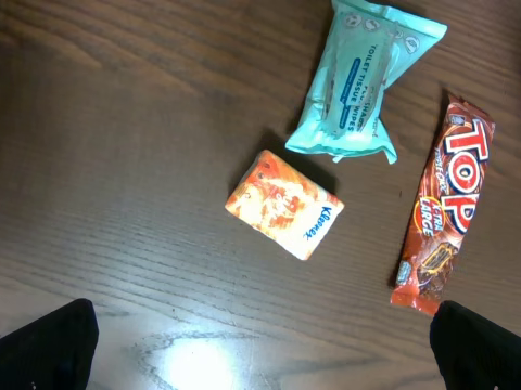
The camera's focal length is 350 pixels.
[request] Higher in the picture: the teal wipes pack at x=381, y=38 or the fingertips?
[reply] the teal wipes pack at x=381, y=38
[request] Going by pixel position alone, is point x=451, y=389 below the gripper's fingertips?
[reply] yes
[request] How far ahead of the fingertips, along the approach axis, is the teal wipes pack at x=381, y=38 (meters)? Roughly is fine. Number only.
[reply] 0.20
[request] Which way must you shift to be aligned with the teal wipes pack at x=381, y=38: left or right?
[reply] right
